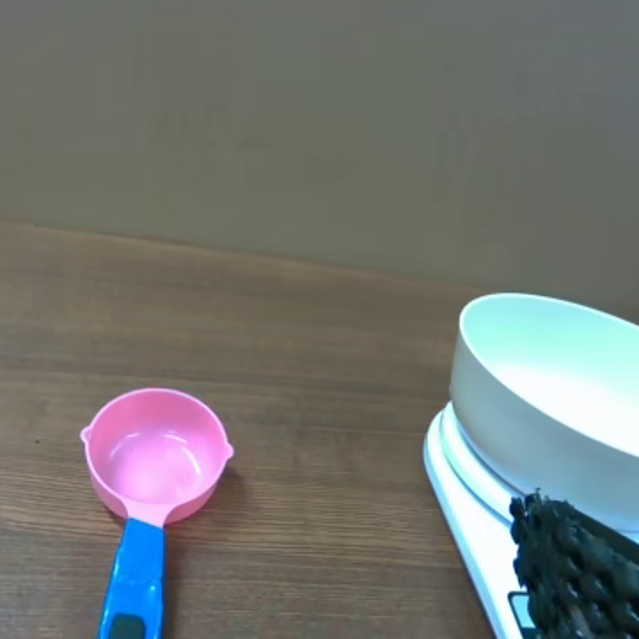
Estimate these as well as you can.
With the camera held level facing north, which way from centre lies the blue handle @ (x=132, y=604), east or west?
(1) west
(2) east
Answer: 1
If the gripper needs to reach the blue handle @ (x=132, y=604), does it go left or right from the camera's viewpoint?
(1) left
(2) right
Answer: 1
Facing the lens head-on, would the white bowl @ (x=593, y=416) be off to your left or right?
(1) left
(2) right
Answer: 1
